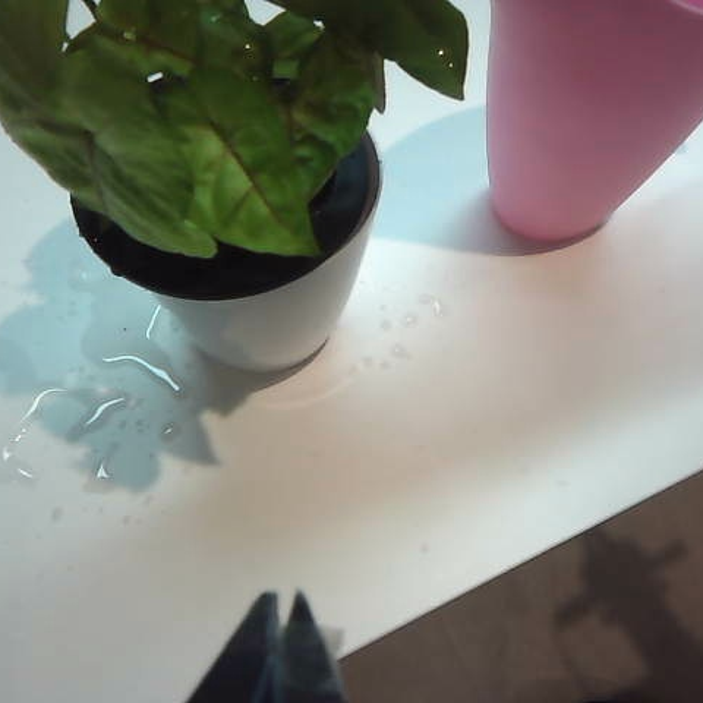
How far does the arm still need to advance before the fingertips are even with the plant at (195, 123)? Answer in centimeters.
Something like 13.6cm.
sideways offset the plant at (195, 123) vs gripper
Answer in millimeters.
Estimate: 36mm left.
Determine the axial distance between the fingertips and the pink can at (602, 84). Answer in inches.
Approximately 10.1in.
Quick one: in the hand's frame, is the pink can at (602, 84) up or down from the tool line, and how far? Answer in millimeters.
Move the gripper 40mm up.
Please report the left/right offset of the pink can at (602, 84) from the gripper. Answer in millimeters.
120mm right or so.
